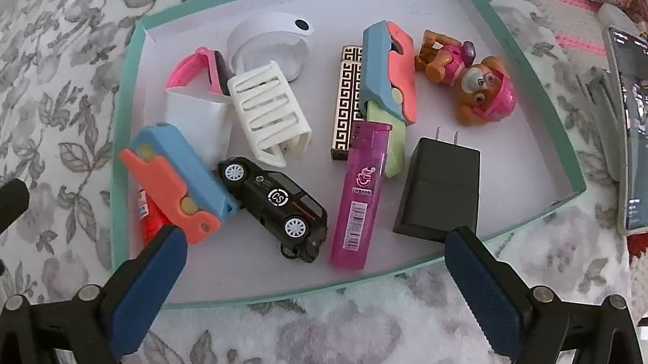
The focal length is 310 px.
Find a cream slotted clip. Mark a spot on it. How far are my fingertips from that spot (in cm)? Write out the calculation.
Where the fingertips would meet: pixel (315, 221), depth ≈ 12.9 cm
Cream slotted clip: pixel (267, 108), depth ≈ 15.8 cm
Forward = object depth − fingertip depth = 15.8 − 12.9 = 2.9 cm
Right of the fingertips ≈ -2.4 cm
Down from the fingertips ≈ -5.0 cm
Distance = √(forward² + right² + down²) = √(2.9² + (-2.4)² + (-5.0)²) = 6.3 cm
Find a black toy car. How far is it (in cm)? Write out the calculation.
Position in the image: (275, 207)
Edge pixels: (238, 156), (319, 250)
Size in pixels = √((319 − 238)² + (250 − 156)²) = 124 px
Real size ≈ 6.6 cm
Distance = focal length × real size / size in pixels = 310 × 6.6 / 124 = 16.5 cm
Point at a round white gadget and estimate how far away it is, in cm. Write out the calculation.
Position in the image: (272, 40)
Edge pixels: (227, 39), (309, 50)
Size in pixels = √((309 − 227)² + (50 − 39)²) = 83 px
Real size ≈ 5.5 cm
Distance = focal length × real size / size in pixels = 310 × 5.5 / 83 = 20.5 cm
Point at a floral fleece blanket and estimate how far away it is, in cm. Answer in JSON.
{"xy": [55, 63], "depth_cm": 28.2}
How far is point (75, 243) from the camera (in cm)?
18.4
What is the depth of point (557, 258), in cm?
14.8
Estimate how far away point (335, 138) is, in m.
0.183
